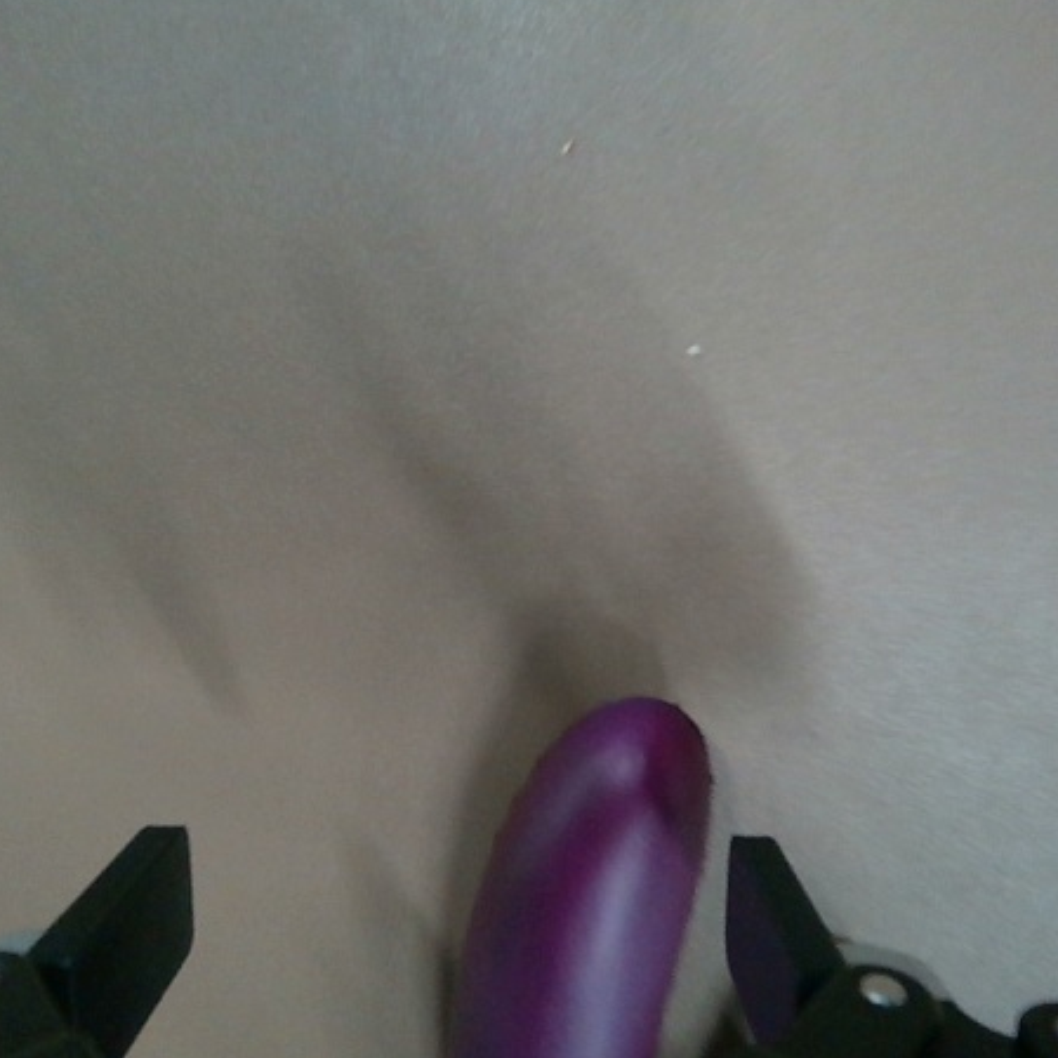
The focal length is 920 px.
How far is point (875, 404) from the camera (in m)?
0.16
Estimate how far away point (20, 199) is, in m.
0.18
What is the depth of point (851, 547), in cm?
16.6
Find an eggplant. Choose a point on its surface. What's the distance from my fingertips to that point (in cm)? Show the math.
Where the fingertips would meet: pixel (461, 887), depth ~ 16.4 cm
Eggplant: pixel (597, 856), depth ~ 15.1 cm
Forward = object depth - fingertip depth = 15.1 - 16.4 = -1.3 cm
Right of the fingertips ~ 2.3 cm
Down from the fingertips ~ -1.0 cm
Total distance = sqrt(forward**2 + right**2 + down**2) = sqrt((-1.3)**2 + 2.3**2 + (-1.0)**2) = 2.8 cm
